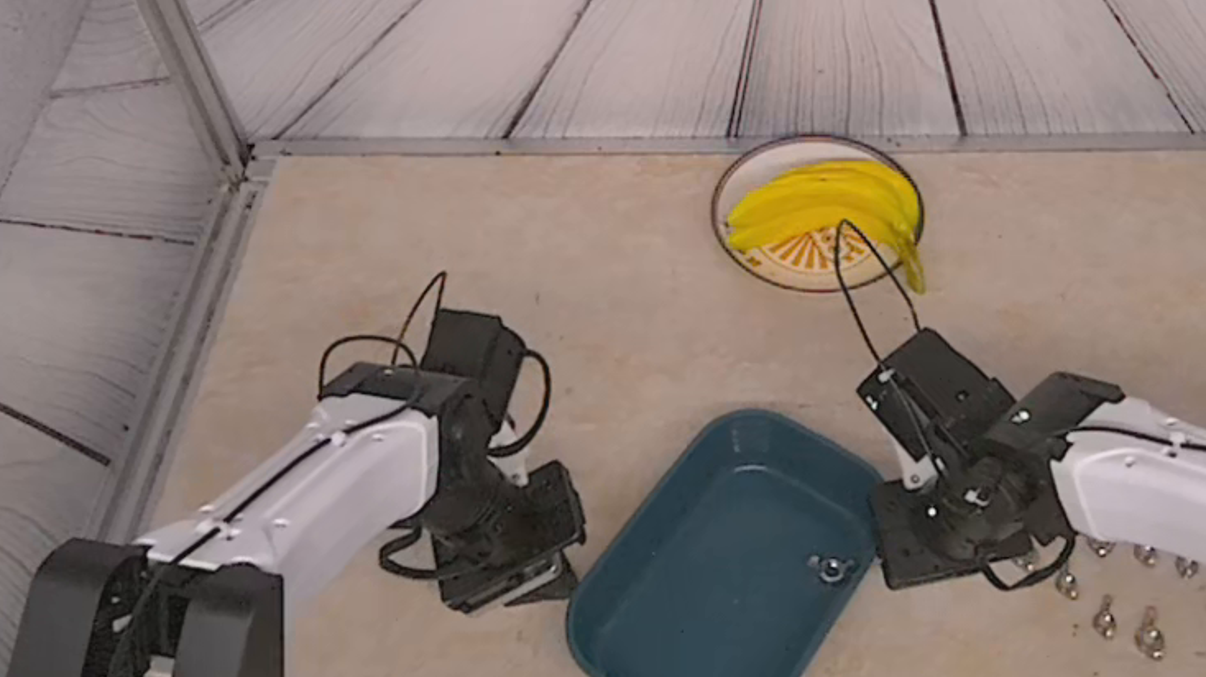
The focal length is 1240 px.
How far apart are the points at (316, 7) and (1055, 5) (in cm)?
68.7
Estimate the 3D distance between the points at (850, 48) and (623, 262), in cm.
29.7
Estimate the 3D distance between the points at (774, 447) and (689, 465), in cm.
6.7
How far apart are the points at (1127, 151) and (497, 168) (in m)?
0.627
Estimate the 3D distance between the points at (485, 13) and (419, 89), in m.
0.124
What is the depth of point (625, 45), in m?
1.182
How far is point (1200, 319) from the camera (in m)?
1.106
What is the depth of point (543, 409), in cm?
81.0
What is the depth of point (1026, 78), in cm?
122.1
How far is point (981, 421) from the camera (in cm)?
72.1
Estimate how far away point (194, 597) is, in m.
0.466
